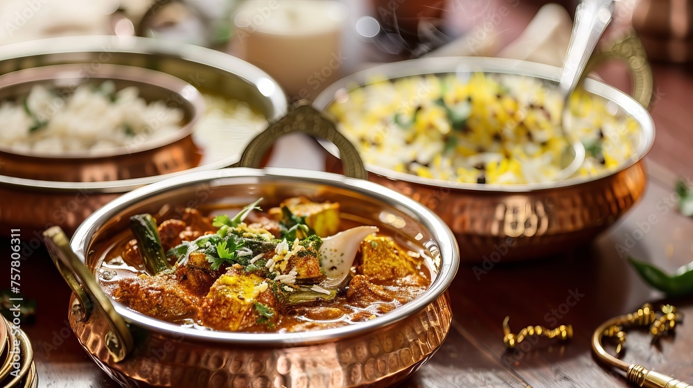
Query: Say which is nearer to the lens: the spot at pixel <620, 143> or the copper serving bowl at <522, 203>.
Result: copper serving bowl at <522, 203>
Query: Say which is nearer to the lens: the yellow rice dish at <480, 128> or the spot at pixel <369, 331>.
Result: spot at pixel <369, 331>
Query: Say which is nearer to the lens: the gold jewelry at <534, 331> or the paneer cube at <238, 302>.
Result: paneer cube
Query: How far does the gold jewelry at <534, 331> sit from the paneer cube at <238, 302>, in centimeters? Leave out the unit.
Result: 15.7
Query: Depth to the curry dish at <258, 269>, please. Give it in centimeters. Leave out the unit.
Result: 45.6
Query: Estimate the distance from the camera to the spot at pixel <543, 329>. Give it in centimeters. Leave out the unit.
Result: 51.9
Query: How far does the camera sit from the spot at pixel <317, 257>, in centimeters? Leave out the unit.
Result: 46.5
